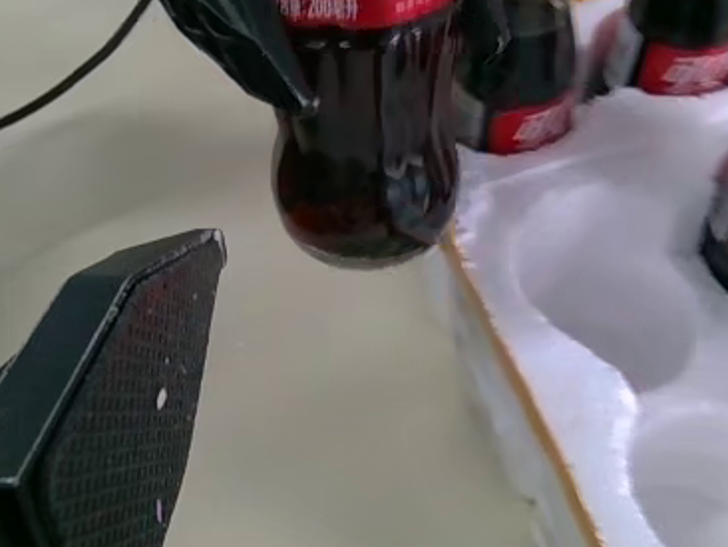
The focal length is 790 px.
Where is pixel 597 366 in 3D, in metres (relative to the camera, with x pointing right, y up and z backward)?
(0.068, -0.027, -0.231)

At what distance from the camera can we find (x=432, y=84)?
182 millimetres

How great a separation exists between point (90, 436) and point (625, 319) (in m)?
0.245

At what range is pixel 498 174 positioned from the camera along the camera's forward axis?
281mm

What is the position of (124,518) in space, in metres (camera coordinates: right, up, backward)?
(-0.021, -0.021, -0.072)

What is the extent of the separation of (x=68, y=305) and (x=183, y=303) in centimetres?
1.6

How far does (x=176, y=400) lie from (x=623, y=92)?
0.865ft

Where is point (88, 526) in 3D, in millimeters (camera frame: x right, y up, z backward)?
(-22, -20, -65)

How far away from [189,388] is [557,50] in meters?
0.217

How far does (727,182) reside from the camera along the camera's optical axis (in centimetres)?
26.6

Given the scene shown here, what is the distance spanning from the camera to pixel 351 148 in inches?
7.27

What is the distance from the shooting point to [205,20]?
6.55 inches

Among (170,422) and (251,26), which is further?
(251,26)

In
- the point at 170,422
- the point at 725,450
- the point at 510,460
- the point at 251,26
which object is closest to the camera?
the point at 170,422

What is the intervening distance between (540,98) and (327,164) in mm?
116

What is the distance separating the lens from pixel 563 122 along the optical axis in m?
0.287

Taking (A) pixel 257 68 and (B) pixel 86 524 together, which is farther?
(A) pixel 257 68

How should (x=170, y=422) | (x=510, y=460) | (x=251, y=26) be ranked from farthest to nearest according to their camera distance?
(x=510, y=460) → (x=251, y=26) → (x=170, y=422)

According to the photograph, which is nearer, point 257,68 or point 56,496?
point 56,496

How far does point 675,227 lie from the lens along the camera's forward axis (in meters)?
0.280

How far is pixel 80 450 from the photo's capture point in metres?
0.064

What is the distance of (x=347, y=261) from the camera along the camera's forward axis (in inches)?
8.33

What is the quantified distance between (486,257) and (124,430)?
19.8 cm
